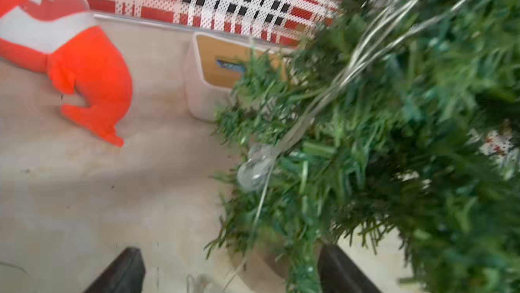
1. In the camera's picture, would you move the gripper up or down to point at the orange shark plush at (30, 16)?
A. up
B. down
A
2. In image terms, is the orange shark plush at (30, 16) left of the end effector?
A. No
B. Yes
B
3. Report the distance the orange shark plush at (30, 16) lies ahead of the fingertips along the gripper's heading.
A. 98 millimetres
B. 210 millimetres
C. 973 millimetres
D. 453 millimetres
B
